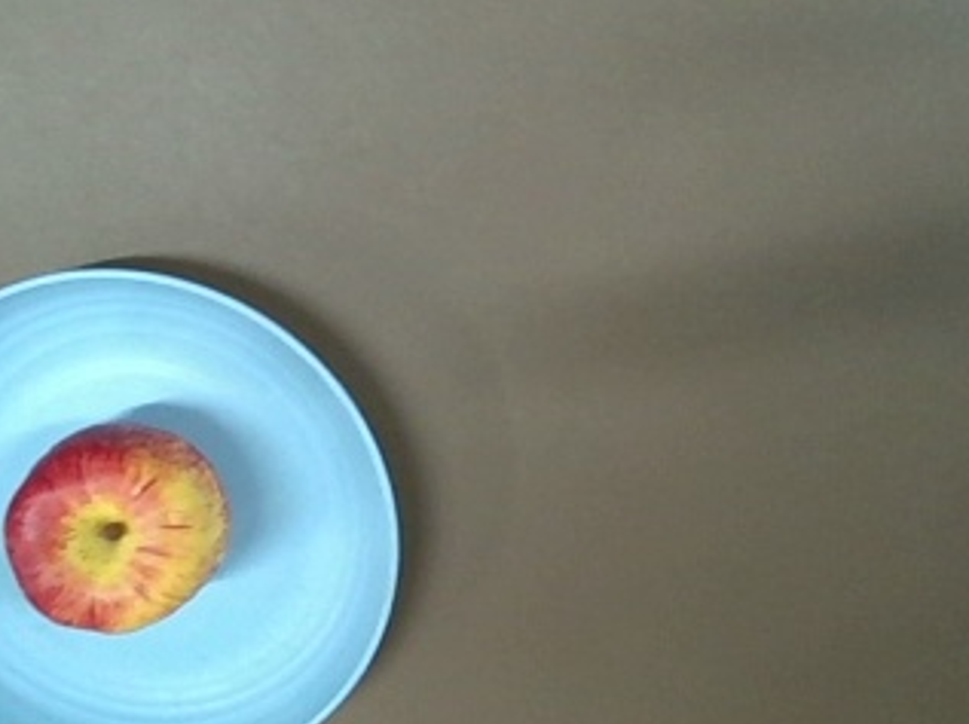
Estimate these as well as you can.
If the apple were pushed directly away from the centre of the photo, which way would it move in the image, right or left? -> left
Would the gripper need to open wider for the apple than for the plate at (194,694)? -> no
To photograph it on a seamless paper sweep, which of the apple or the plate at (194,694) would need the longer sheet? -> the plate
